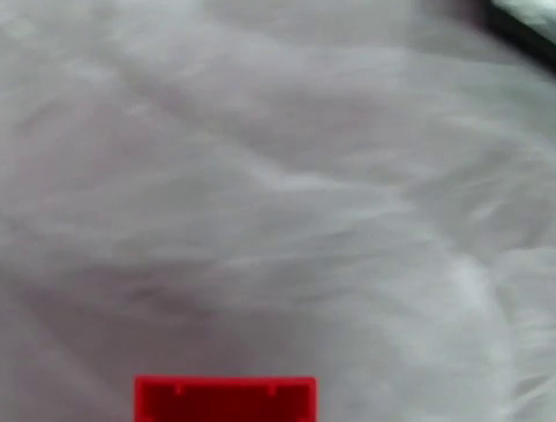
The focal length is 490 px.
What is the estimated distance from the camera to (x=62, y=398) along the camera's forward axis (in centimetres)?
10.7

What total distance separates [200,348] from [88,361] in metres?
0.029

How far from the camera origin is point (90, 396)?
10.9cm

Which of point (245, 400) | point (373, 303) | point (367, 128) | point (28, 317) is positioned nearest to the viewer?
point (245, 400)

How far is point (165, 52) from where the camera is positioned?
150 millimetres

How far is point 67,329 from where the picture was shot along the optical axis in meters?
0.114

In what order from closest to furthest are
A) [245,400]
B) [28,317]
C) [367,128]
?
1. [245,400]
2. [28,317]
3. [367,128]

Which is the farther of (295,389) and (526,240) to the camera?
(526,240)

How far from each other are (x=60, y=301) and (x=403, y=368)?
0.095 meters

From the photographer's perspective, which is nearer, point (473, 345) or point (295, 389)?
point (295, 389)

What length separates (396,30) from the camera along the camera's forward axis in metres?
0.175

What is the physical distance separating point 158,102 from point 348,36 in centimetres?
7.4

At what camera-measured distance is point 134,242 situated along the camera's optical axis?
4.94 inches

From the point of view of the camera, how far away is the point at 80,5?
6.00 inches

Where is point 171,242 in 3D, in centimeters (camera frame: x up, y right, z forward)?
(-0.8, -2.8, 12.8)

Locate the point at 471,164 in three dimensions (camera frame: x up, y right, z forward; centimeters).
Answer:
(1.7, 6.7, 15.8)

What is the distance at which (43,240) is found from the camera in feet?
0.396

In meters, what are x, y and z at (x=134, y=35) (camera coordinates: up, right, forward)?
(0.060, -0.047, 0.151)

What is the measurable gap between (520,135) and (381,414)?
0.388 feet

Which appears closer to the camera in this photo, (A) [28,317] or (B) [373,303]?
(A) [28,317]

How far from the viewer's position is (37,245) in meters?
0.120

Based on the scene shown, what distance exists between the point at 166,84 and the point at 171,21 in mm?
28

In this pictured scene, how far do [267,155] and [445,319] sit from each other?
0.236 ft
